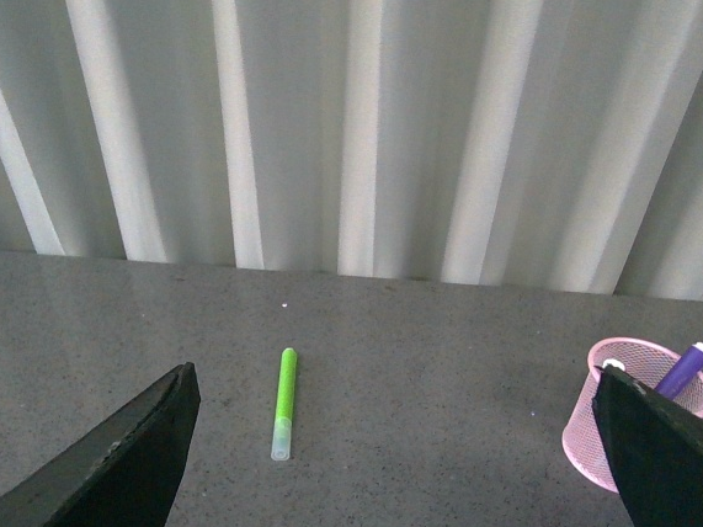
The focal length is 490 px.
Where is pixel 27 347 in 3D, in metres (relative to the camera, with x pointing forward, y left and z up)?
(0.520, 0.350, -0.091)

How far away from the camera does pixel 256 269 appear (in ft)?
2.27

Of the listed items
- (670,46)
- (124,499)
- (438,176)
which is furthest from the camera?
(438,176)

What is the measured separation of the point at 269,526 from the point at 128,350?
266 millimetres

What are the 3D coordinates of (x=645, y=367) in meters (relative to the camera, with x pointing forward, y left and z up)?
(0.416, -0.252, -0.089)

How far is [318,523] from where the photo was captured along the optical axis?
0.36 metres

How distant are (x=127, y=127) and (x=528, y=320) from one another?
1.777 ft

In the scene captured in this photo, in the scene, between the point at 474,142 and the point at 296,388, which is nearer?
the point at 296,388

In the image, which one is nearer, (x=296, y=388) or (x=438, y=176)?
(x=296, y=388)

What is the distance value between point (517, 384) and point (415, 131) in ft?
1.01

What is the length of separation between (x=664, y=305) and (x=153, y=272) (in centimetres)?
69.6

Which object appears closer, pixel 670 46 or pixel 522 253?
pixel 670 46

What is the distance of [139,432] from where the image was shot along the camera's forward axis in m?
0.07

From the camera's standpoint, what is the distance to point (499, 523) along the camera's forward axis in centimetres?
36.9

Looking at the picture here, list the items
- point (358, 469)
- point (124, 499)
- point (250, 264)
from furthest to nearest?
point (250, 264) > point (358, 469) > point (124, 499)

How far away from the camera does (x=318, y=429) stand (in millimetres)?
440

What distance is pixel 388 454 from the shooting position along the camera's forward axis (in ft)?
1.37

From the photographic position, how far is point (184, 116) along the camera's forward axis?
62.0cm

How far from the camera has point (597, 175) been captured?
619 mm

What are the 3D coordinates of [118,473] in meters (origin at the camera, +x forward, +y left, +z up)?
(0.069, 0.034, -0.030)

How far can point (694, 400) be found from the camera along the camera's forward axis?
377mm

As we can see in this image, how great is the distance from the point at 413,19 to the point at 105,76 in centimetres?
34.3

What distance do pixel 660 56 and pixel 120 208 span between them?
2.179ft
